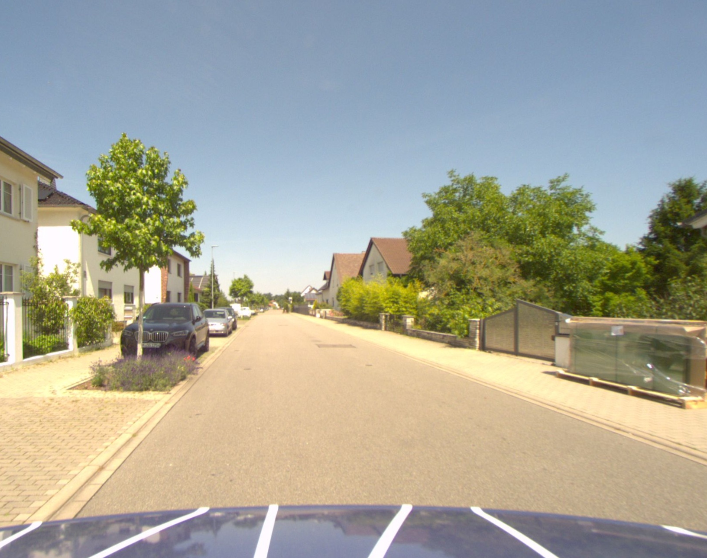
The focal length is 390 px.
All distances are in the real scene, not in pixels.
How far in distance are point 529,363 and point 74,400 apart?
35.0 feet

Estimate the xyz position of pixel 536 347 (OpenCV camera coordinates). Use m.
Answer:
(4.39, 1.77, 10.93)

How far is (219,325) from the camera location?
1854 cm

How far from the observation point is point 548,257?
2381 centimetres

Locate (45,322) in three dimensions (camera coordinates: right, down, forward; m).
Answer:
(-9.85, 1.33, 10.84)

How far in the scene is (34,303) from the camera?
34.7ft

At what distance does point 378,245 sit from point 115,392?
3470 centimetres

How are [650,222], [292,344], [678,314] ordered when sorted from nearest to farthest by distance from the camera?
[678,314], [292,344], [650,222]

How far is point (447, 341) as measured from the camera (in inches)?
604

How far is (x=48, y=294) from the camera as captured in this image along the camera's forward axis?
11037 millimetres

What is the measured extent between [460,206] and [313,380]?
925 inches

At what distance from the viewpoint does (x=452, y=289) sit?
1717 cm

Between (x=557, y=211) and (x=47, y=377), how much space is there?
2636cm

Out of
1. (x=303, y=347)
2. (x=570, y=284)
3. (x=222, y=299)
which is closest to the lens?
(x=303, y=347)

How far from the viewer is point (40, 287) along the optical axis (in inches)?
418

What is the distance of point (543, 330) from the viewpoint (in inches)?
424

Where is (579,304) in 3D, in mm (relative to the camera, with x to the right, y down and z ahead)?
(15734, 2002, 32548)

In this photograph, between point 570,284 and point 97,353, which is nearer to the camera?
point 97,353

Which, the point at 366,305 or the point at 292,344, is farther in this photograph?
the point at 366,305

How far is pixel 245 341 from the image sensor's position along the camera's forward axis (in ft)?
59.0

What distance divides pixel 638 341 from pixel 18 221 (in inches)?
681

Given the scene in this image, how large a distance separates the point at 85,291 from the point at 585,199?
27.6 m

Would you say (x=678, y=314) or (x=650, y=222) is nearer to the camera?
(x=678, y=314)
